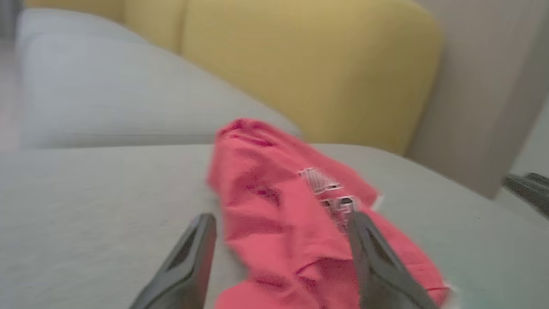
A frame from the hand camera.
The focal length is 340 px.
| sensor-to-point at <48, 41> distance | 117.9cm |
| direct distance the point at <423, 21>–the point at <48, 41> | 117.2cm |
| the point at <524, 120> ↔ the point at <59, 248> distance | 103.8cm |
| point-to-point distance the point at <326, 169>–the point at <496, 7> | 78.0cm |
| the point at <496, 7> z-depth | 81.4cm |
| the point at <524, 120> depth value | 87.0cm |
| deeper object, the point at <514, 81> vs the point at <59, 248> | the point at <514, 81> |
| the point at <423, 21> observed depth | 83.0cm |
